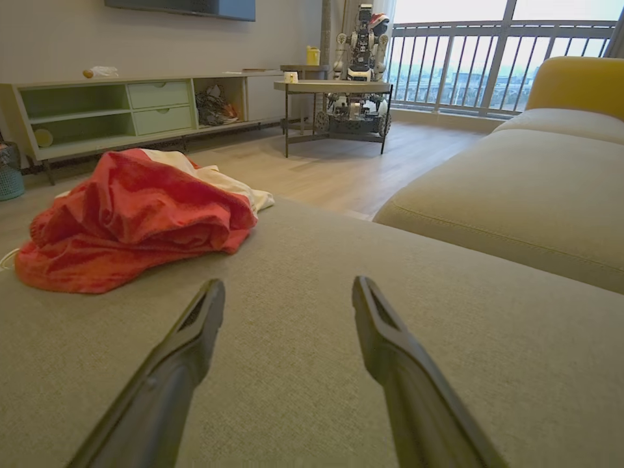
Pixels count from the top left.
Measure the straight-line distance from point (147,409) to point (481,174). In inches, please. 32 inches
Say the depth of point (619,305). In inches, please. 12 inches
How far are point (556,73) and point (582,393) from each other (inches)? 112 inches
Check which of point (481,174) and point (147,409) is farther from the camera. point (481,174)
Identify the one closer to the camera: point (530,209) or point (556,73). point (530,209)
